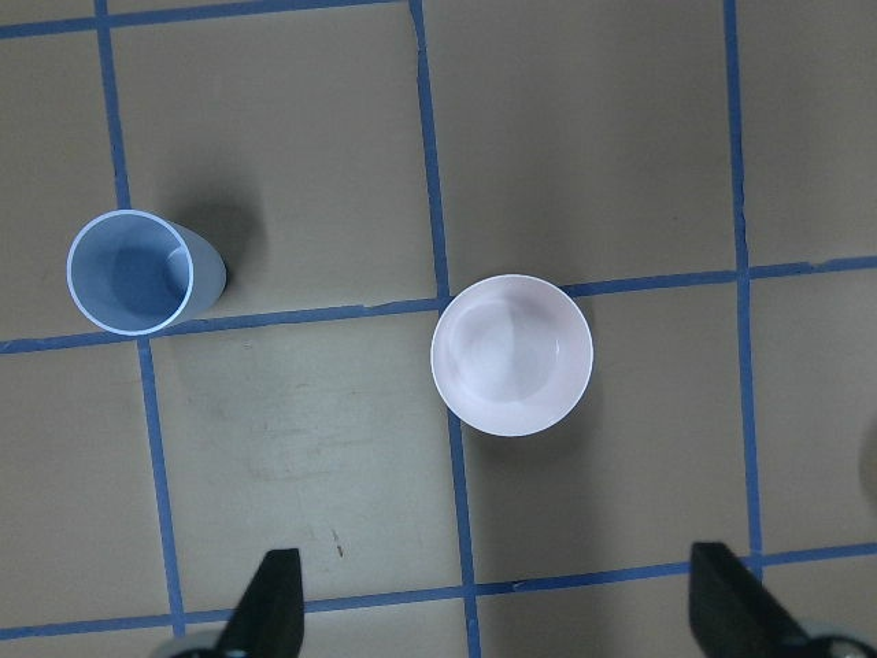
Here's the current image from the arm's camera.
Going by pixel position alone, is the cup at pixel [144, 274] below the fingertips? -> no
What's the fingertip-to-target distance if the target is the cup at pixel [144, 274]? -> 0.411 meters
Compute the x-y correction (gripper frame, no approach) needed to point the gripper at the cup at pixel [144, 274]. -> left by 0.240 meters / up by 0.064 meters
